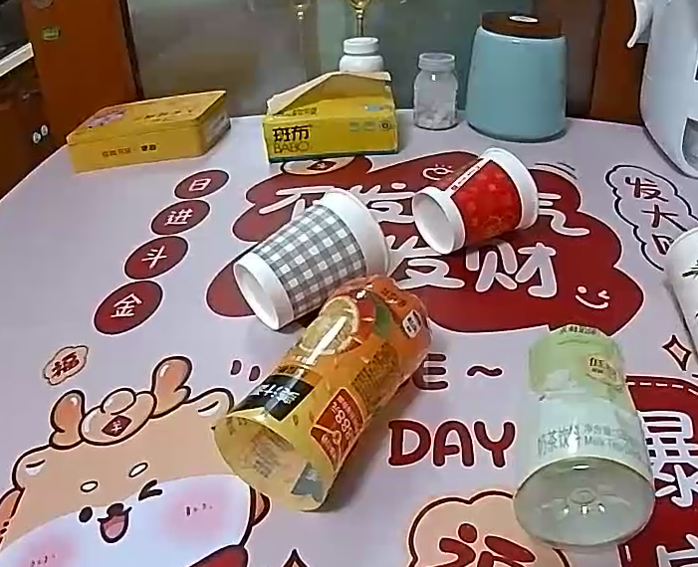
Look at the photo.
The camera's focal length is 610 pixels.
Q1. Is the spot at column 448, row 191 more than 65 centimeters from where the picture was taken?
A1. no

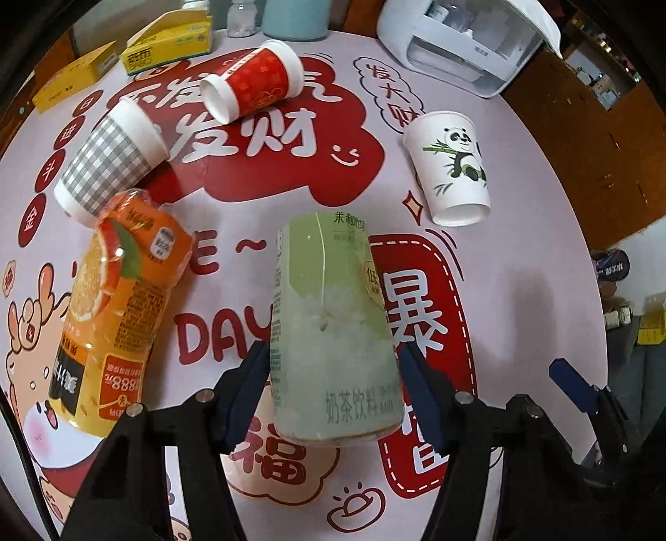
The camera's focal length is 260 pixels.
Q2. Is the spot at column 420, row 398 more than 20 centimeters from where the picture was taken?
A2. no

